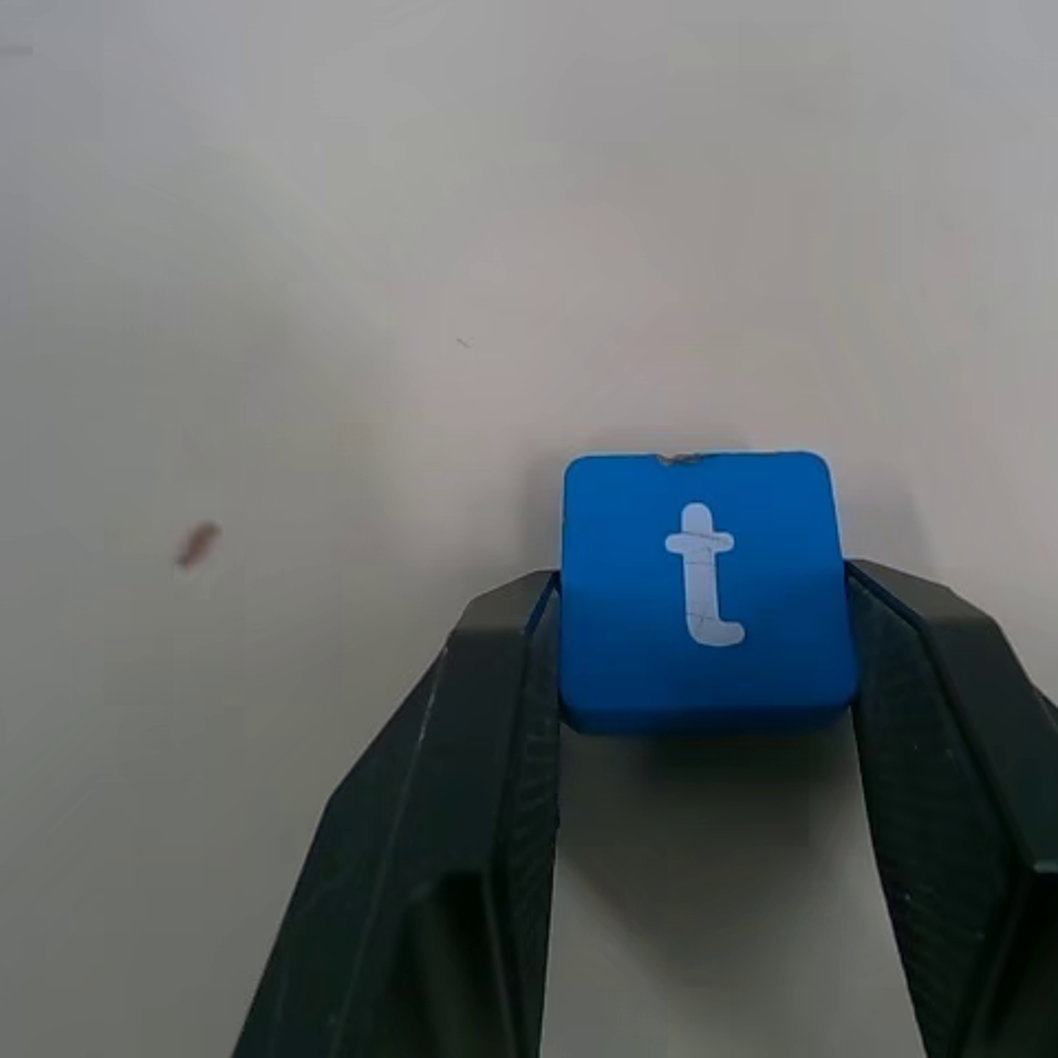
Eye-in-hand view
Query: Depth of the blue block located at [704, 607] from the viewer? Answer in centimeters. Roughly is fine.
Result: 9 centimeters
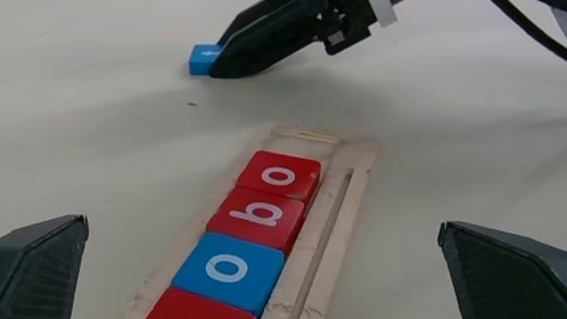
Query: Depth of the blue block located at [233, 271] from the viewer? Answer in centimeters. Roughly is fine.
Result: 17 centimeters
